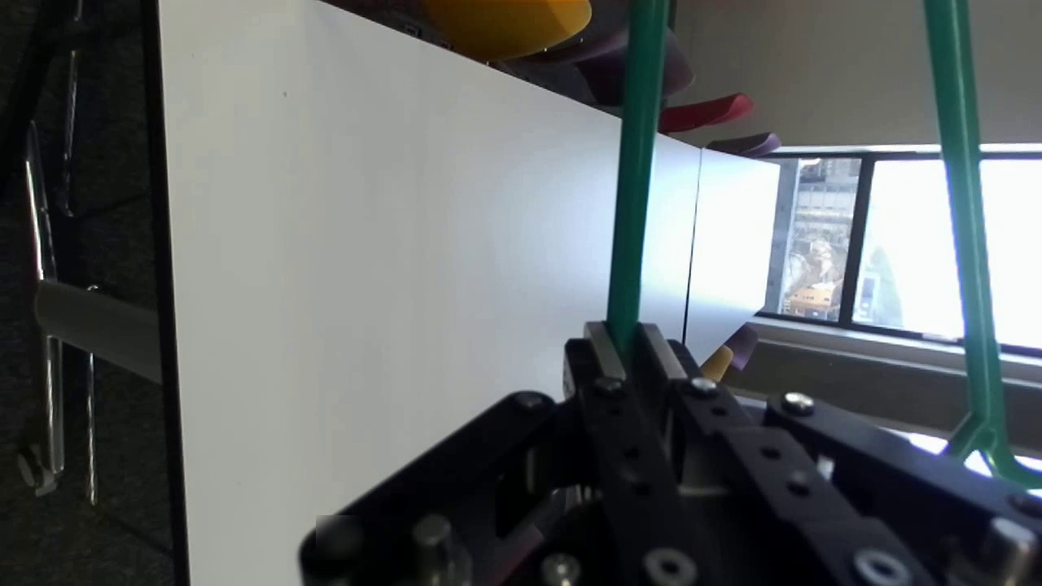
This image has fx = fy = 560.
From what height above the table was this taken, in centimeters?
Roughly 46.7 cm
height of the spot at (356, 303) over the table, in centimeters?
Roughly 0.0 cm
